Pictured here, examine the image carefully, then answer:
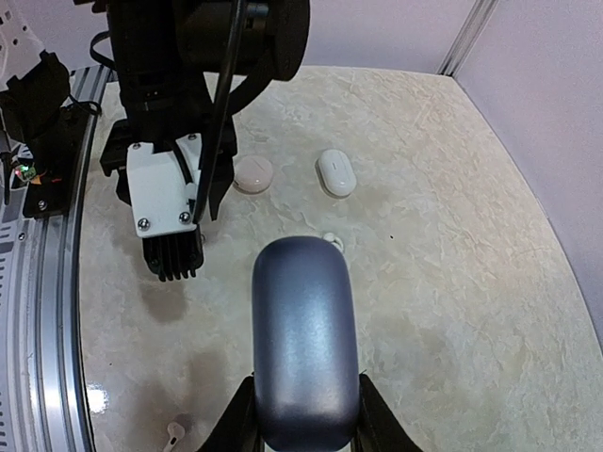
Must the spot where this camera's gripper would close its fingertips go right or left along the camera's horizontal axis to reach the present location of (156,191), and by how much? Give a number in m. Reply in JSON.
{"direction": "left", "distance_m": 0.087}

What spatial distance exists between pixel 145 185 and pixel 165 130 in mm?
44

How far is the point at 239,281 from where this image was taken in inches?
12.51

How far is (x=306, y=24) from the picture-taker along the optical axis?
0.163 m

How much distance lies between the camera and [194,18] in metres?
0.135

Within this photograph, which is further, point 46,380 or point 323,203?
point 323,203

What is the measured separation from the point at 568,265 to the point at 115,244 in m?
0.674

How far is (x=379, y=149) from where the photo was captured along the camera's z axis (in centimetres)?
45.0

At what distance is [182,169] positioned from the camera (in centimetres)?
18.3

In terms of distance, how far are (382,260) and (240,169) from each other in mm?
194

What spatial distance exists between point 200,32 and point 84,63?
49.4cm

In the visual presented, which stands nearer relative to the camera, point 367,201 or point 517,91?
point 367,201

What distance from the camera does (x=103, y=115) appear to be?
395 mm

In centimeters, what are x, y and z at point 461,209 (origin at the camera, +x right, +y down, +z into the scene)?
(22.8, -2.2, 42.5)

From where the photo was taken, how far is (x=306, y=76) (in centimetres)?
51.0

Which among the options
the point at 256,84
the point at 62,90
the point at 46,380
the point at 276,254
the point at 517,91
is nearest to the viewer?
the point at 276,254

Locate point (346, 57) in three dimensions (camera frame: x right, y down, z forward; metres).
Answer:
(0.088, -0.340, 0.591)

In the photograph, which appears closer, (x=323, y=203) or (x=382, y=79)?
(x=323, y=203)

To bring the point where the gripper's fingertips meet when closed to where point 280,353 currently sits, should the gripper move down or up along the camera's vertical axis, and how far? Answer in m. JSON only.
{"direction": "up", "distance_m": 0.022}

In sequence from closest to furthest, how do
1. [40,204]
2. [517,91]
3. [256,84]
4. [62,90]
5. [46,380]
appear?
1. [256,84]
2. [46,380]
3. [62,90]
4. [40,204]
5. [517,91]

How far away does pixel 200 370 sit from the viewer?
26.7 centimetres

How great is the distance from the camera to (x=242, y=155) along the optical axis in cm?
39.7

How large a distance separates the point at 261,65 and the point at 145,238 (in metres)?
0.117

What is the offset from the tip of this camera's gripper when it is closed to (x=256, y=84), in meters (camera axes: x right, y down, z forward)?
(-0.025, -0.125, 0.061)

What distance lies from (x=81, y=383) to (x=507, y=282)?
52.2 cm

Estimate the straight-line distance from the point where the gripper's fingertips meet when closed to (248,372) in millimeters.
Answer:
207

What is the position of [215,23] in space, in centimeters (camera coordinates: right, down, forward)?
(-4.4, -10.1, 13.5)
